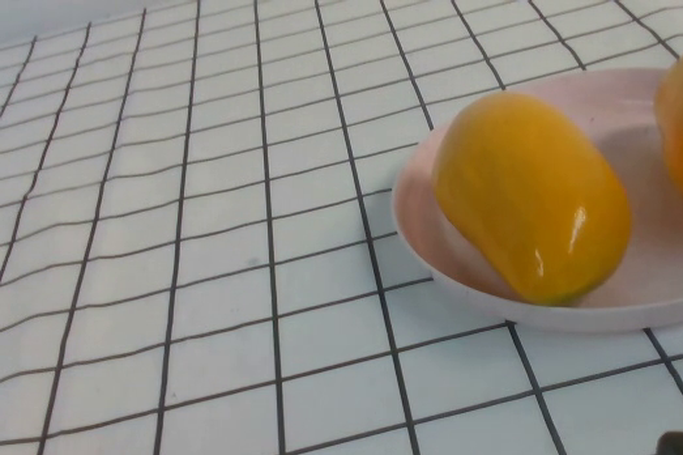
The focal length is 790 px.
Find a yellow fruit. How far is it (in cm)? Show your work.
Location: (524, 183)
Edges: (477, 247), (591, 141)
Apparent span = √((591 − 477)² + (247 − 141)²) = 156 px
Physical span ≈ 6.1 cm
Distance from the camera = focal length × physical span / apparent span = 790 × 6.1 / 156 = 30.9 cm
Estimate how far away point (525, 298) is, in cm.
28.7
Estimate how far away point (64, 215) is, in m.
0.444
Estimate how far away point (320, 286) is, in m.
0.354
